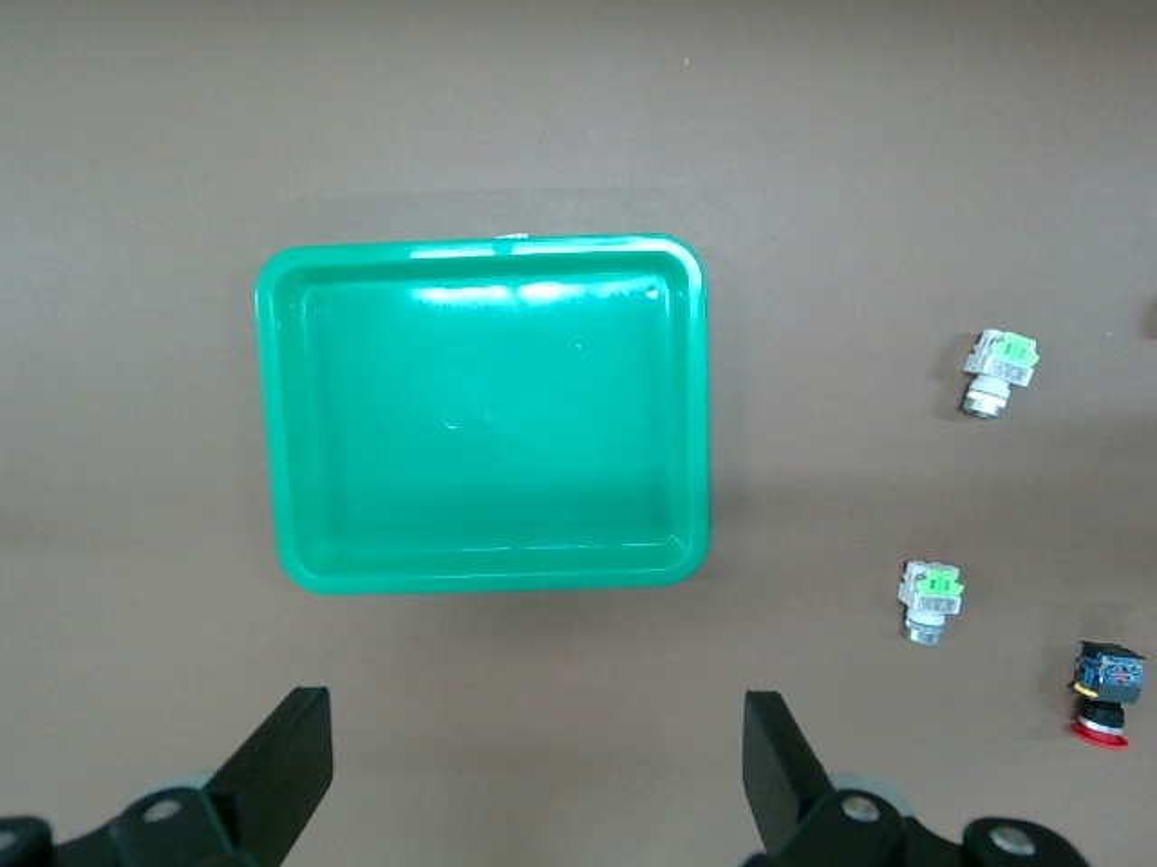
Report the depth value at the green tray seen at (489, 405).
55.2 centimeters
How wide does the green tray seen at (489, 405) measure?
33.1 centimeters
